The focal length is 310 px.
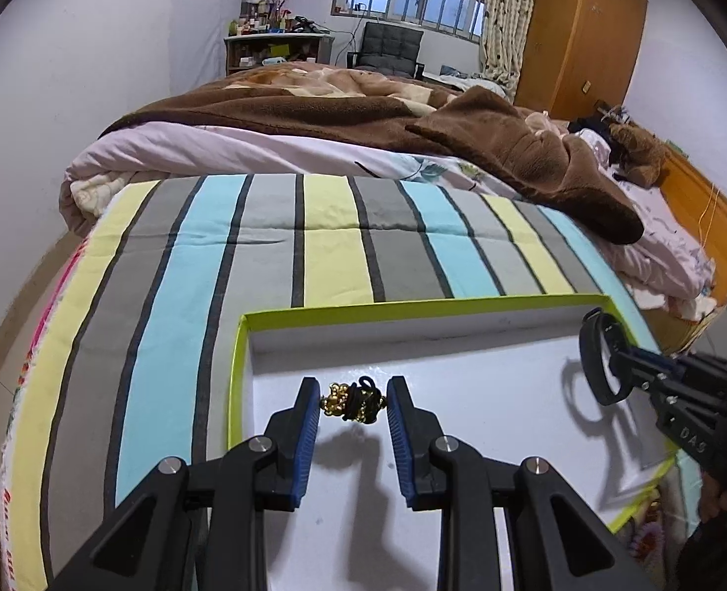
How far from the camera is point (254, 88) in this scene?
1.764 feet

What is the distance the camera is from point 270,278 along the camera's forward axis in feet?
0.639

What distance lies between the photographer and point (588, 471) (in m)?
0.130

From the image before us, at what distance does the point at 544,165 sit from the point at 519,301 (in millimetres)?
475

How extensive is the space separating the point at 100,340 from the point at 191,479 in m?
0.143

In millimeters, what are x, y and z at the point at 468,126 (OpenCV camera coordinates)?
(229, -365, 559)

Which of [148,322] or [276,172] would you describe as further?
[276,172]

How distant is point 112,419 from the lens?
11.0cm

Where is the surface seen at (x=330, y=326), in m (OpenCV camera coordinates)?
(-0.016, 0.015, 0.151)

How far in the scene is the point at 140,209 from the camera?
22.1 cm

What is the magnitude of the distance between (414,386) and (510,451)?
6.8cm

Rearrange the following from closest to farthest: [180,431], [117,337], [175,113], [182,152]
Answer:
[180,431]
[117,337]
[182,152]
[175,113]

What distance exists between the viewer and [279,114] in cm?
51.1

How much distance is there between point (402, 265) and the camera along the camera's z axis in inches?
8.73

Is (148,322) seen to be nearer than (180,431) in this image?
No

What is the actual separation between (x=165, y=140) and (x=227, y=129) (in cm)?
11.0

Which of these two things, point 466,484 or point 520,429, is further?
point 520,429

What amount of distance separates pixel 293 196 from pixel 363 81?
0.909 meters

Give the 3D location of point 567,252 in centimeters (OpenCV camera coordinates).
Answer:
(23.9, -5.3, 29.5)

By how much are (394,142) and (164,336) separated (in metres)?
0.511

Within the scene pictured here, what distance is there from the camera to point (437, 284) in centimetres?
21.5

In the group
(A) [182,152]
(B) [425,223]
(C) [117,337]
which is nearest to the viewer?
(C) [117,337]

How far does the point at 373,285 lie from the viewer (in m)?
0.203
